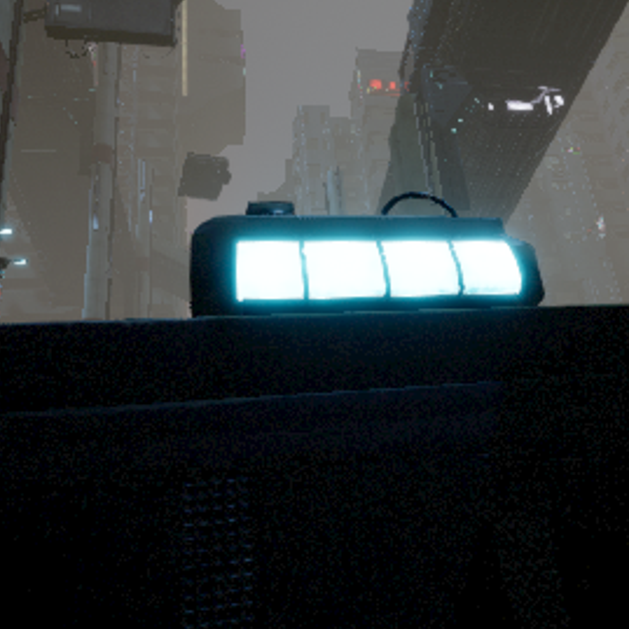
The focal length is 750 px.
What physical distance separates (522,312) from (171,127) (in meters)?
70.6

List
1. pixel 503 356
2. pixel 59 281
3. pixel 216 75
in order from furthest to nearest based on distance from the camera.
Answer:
1. pixel 216 75
2. pixel 59 281
3. pixel 503 356

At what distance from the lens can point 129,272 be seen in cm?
5343

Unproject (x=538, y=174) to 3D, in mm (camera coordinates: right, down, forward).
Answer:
(22614, -14216, 71597)

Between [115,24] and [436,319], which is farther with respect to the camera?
[115,24]

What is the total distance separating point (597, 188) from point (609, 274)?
11927mm

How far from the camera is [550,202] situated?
70.5 metres

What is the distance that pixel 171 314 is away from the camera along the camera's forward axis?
63.1 meters

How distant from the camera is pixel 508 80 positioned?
22.1 m

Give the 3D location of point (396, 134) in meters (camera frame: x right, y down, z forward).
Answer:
(2.51, -5.26, 21.58)

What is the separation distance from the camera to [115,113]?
40.5m

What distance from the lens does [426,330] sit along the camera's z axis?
2.75 m

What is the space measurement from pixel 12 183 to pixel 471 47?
108 ft

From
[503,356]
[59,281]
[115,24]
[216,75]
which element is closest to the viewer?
[503,356]

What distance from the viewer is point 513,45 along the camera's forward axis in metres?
21.6

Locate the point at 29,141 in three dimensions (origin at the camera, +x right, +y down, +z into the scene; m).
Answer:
(-14.29, -9.24, 43.77)

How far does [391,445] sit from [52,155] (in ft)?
150

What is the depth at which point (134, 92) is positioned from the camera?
6720cm

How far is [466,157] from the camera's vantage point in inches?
989

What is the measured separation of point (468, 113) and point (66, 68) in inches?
955

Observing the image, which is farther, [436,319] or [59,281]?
[59,281]

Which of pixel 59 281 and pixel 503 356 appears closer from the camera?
pixel 503 356

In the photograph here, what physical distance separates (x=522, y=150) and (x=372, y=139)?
149 feet
